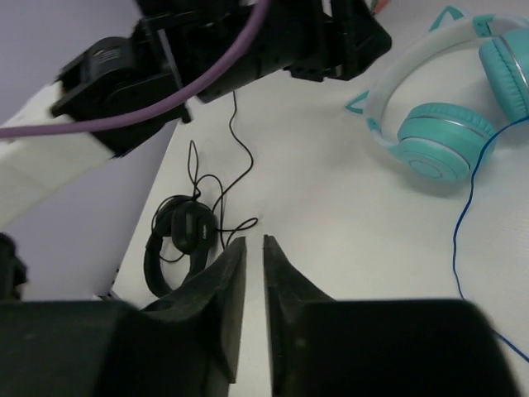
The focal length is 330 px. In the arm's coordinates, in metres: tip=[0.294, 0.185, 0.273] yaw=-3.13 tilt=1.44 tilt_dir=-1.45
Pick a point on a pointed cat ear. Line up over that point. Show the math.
Pointed cat ear: pixel (452, 12)
Spot straight below the gripper: (427, 317)
Gap right in the picture ≈ 0.121 m
Gap up in the picture ≈ 0.313 m
Picture right, in the arm's axes = (cos(yaw), sin(yaw)) = (cos(-3.13), sin(-3.13)) = (-1.000, -0.012)
Picture up, in the arm's axes = (-sin(yaw), cos(yaw)) = (0.012, -1.000)
Move = gap right × picture right + gap up × picture up = 0.121 × (-1.000, -0.012) + 0.313 × (0.012, -1.000) = (-0.117, -0.314) m
Target = tip + move = (0.294, 0.185) + (-0.117, -0.314) = (0.177, -0.129) m
Distance to move = √((-0.117)² + (-0.314)²) = 0.335 m
Lined up to begin with (within 0.02 m)? 0.335 ≥ 0.02, so no
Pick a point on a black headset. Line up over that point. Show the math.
Black headset: pixel (186, 221)
Spot straight below the gripper: (427, 317)
Gap right in the picture ≈ -0.302 m
Gap up in the picture ≈ 0.176 m
Picture right, in the arm's axes = (cos(yaw), sin(yaw)) = (cos(-3.13), sin(-3.13)) = (-1.000, -0.012)
Picture up, in the arm's axes = (-sin(yaw), cos(yaw)) = (0.012, -1.000)
Move = gap right × picture right + gap up × picture up = -0.302 × (-1.000, -0.012) + 0.176 × (0.012, -1.000) = (0.304, -0.172) m
Target = tip + move = (0.294, 0.185) + (0.304, -0.172) = (0.598, 0.013) m
Distance to move = √(0.304² + (-0.172)²) = 0.349 m
Lined up to begin with (within 0.02 m)? 0.349 ≥ 0.02, so no
